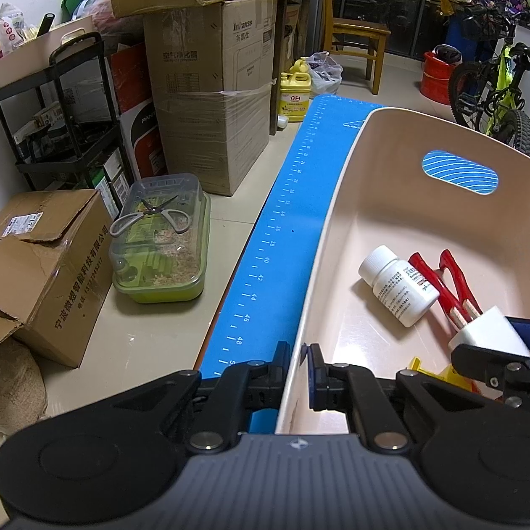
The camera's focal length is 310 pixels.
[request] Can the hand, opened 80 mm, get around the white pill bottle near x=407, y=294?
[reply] yes
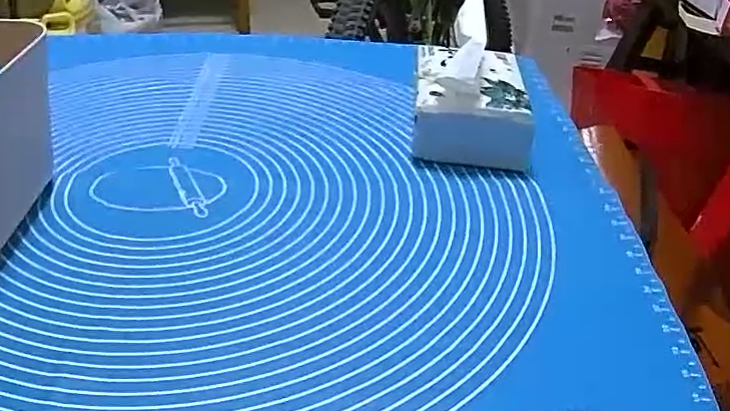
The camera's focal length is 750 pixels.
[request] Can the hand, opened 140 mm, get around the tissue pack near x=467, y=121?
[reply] yes
